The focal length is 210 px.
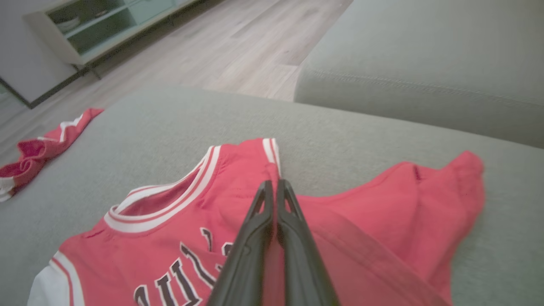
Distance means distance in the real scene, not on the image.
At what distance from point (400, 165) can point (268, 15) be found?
2.07 meters

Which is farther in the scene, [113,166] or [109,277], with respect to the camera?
[113,166]

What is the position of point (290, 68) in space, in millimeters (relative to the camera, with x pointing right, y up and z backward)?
(104, 559, -1152)

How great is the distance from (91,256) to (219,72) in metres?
1.28

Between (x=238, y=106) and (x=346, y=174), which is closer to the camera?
(x=346, y=174)

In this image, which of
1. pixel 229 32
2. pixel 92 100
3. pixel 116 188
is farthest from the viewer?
pixel 229 32

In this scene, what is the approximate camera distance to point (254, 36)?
1522mm

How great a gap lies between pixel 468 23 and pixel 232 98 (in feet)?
1.74

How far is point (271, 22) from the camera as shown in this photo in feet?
5.41

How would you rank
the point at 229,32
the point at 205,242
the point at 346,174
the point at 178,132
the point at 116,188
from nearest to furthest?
the point at 205,242 < the point at 346,174 < the point at 116,188 < the point at 178,132 < the point at 229,32

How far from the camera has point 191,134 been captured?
0.33 metres

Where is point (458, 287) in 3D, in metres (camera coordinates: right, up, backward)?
(0.142, -0.090, -0.153)

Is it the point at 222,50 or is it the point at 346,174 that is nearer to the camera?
the point at 346,174

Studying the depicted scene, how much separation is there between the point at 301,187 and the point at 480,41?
1.602 feet

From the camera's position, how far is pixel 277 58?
1260 mm

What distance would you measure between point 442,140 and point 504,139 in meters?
0.22

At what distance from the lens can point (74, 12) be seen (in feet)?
4.59

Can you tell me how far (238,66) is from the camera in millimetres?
1275

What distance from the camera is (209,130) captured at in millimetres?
330

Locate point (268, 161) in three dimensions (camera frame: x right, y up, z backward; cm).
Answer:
(-0.4, 1.0, -23.3)

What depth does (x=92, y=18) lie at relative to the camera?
1.49 meters

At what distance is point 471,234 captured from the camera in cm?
17.4

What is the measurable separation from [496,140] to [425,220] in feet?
0.66
